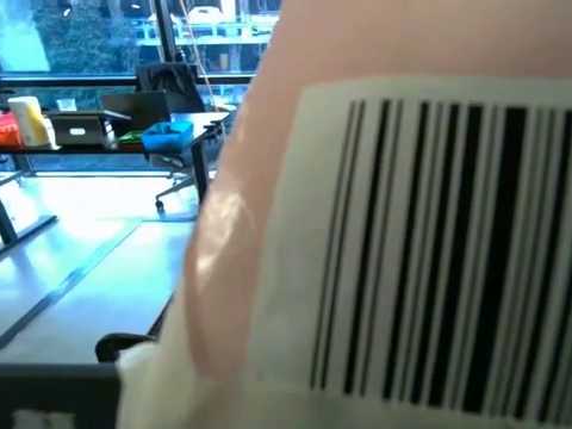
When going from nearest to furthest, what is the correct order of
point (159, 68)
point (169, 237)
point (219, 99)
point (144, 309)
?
point (144, 309), point (169, 237), point (159, 68), point (219, 99)

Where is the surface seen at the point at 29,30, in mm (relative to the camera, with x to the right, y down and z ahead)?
(-2048, -1479, 3331)

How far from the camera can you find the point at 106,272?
7.690ft

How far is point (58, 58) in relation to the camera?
3.384 m

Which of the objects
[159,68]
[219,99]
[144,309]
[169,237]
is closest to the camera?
[144,309]

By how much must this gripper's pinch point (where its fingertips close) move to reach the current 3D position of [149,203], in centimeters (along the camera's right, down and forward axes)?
(-108.2, -10.7, 305.1)

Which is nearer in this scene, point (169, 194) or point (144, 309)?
point (144, 309)

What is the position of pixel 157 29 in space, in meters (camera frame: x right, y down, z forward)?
(-1.000, -1.462, 3.166)

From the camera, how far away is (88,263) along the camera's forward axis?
2449 mm

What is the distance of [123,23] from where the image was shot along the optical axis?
3215 millimetres

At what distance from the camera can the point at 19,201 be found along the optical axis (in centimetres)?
334.3

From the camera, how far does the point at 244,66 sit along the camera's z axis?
3262 mm

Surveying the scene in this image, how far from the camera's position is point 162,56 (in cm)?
325.3

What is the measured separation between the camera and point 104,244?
2.638m

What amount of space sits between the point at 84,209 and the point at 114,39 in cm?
138.7

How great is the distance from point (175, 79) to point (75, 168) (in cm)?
146.7

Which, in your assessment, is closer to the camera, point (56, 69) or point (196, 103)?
point (196, 103)

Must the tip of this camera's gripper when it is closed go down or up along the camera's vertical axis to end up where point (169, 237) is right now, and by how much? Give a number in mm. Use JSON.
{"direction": "down", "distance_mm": 136}

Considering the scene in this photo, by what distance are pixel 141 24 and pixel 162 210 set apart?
1.509 m

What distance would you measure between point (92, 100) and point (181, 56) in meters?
0.879

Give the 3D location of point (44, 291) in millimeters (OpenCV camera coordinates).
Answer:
(-1310, 422, 2242)

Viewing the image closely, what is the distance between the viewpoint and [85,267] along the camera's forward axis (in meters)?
2.424

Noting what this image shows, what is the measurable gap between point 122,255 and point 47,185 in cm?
165.3

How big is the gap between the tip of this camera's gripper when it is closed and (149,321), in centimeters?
200.9

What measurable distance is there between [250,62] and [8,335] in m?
2.459
